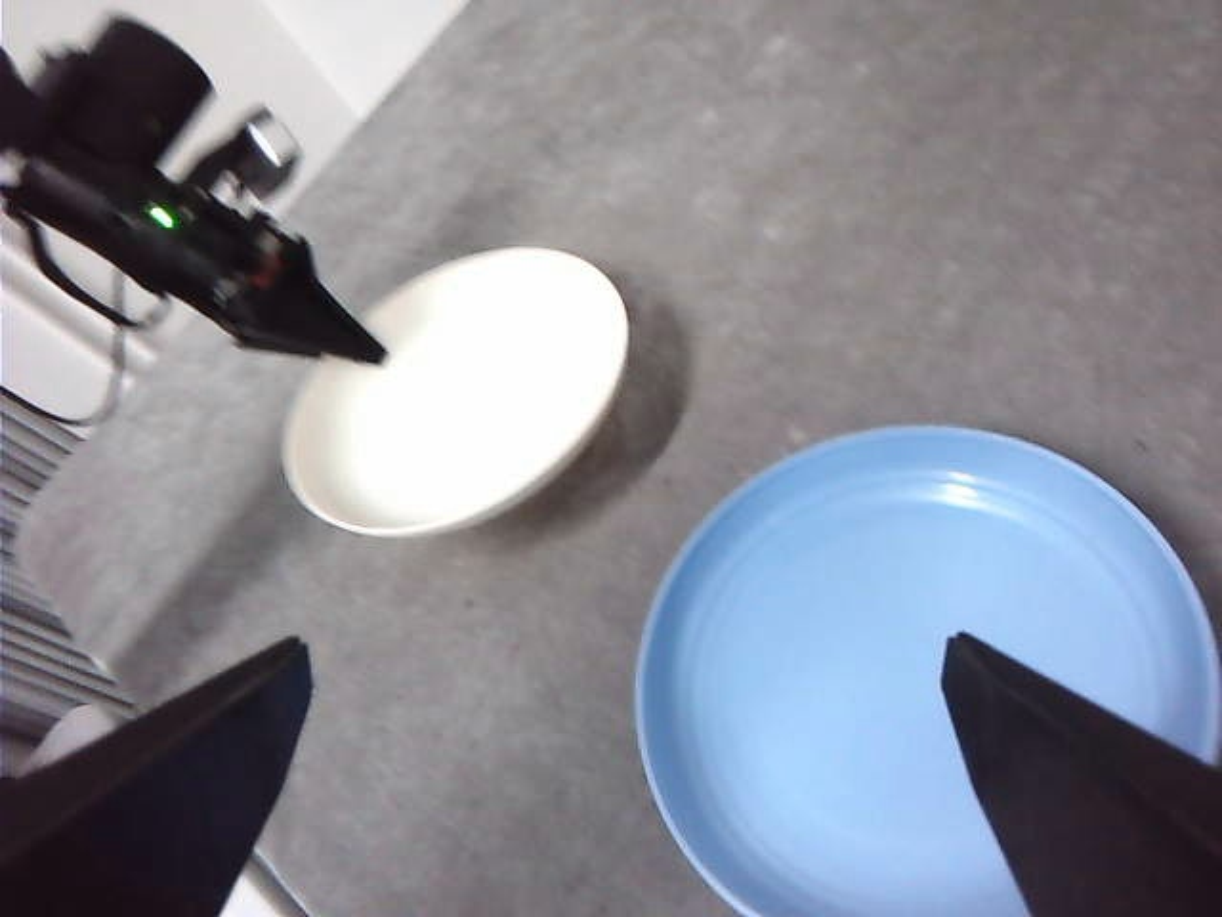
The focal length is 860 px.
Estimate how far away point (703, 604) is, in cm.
36.4
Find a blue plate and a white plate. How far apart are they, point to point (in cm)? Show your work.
Blue plate: at (804, 765), depth ≈ 32.3 cm
White plate: at (506, 339), depth ≈ 50.8 cm
Offset in the image plane ≈ 23.0 cm
Depth offset = 50.8 − 32.3 = 18.5 cm
Total distance = √(offset in the image plane² + depth offset²) = √(23.0² + 18.5²) = 29.5 cm
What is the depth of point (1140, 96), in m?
0.423
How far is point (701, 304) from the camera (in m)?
0.485
